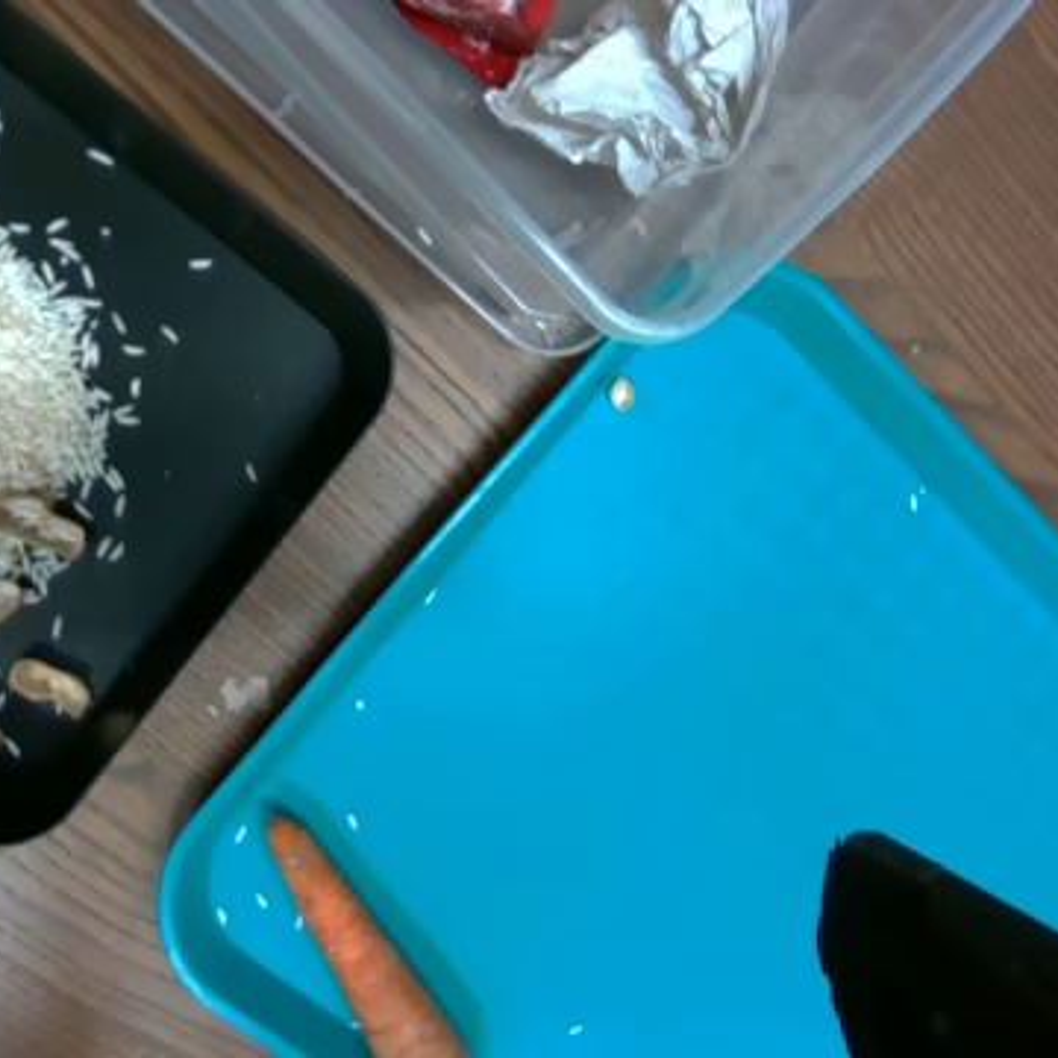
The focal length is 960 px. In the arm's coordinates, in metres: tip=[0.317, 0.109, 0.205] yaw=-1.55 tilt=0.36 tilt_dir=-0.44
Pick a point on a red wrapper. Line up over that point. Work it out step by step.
Red wrapper: at (489, 60)
Going straight down, the gripper lands at: (287, 551)
Error right in the image ≈ 0.056 m
Error up in the image ≈ 0.145 m
Image right, in the arm's axes = (cos(yaw), sin(yaw)) = (cos(-1.55), sin(-1.55)) = (0.021, -1.000)
Image up, in the arm's axes = (-sin(yaw), cos(yaw)) = (1.000, 0.021)
Move = error right · image right + error up · image up = 0.056 · (0.021, -1.000) + 0.145 · (1.000, 0.021) = (0.146, -0.053) m
New position = tip + move = (0.317, 0.109) + (0.146, -0.053) = (0.463, 0.056) m
Length of the move = √(0.146² + (-0.053)²) = 0.155 m
Lined up to begin with (within 0.02 m)? 0.155 ≥ 0.02, so no
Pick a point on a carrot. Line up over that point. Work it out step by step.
Carrot: at (395, 1003)
Going straight down, the gripper lands at: (287, 551)
Error right in the image ≈ 0.032 m
Error up in the image ≈ -0.144 m
Image right, in the arm's axes = (cos(yaw), sin(yaw)) = (cos(-1.55), sin(-1.55)) = (0.021, -1.000)
Image up, in the arm's axes = (-sin(yaw), cos(yaw)) = (1.000, 0.021)
Move = error right · image right + error up · image up = 0.032 · (0.021, -1.000) + (-0.144) · (1.000, 0.021) = (-0.143, -0.035) m
New position = tip + move = (0.317, 0.109) + (-0.143, -0.035) = (0.174, 0.074) m
Length of the move = √((-0.143)² + (-0.035)²) = 0.147 m
Lined up to begin with (within 0.02 m)? 0.147 ≥ 0.02, so no
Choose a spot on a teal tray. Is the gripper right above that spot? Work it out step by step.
Teal tray: at (742, 642)
Going straight down, the gripper lands at: (287, 551)
Error right in the image ≈ 0.153 m
Error up in the image ≈ -0.032 m
Image right, in the arm's axes = (cos(yaw), sin(yaw)) = (cos(-1.55), sin(-1.55)) = (0.021, -1.000)
Image up, in the arm's axes = (-sin(yaw), cos(yaw)) = (1.000, 0.021)
Move = error right · image right + error up · image up = 0.153 · (0.021, -1.000) + (-0.032) · (1.000, 0.021) = (-0.029, -0.154) m
New position = tip + move = (0.317, 0.109) + (-0.029, -0.154) = (0.288, -0.045) m
Length of the move = √((-0.029)² + (-0.154)²) = 0.157 m
Lined up (within 0.02 m)? 0.157 ≥ 0.02, so no
